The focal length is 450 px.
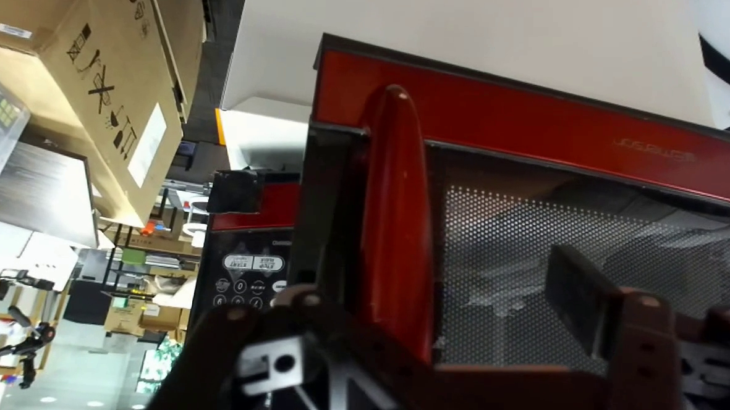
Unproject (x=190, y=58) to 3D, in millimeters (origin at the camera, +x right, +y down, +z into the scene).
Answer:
(-554, -467, 1451)

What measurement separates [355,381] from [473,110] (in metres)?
0.17

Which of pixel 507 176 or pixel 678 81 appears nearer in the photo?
pixel 507 176

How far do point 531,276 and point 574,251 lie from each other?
3.17 inches

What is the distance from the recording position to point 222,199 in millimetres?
382

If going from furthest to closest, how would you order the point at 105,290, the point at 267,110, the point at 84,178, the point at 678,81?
1. the point at 105,290
2. the point at 84,178
3. the point at 678,81
4. the point at 267,110

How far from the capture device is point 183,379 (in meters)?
0.09

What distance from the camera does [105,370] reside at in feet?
16.20

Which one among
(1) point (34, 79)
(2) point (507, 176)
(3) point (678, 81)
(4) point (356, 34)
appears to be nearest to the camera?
(2) point (507, 176)

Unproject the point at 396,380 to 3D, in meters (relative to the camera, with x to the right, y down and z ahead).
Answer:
(0.006, 0.033, 0.084)

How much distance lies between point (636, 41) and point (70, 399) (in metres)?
5.88

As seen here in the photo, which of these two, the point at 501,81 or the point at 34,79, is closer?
the point at 501,81

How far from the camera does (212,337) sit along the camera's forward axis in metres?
0.10

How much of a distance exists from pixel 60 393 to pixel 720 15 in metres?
5.95

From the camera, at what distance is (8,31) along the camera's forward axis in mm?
730

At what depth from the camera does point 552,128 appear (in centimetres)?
23.5

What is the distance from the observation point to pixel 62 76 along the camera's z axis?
796mm

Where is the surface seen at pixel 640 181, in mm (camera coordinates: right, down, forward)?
(144, -12, 238)

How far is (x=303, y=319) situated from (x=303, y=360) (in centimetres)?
1.3

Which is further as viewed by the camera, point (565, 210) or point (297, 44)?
point (297, 44)

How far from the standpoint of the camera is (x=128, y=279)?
3.43 m

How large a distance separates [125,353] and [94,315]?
180.9 cm

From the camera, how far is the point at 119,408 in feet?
15.94
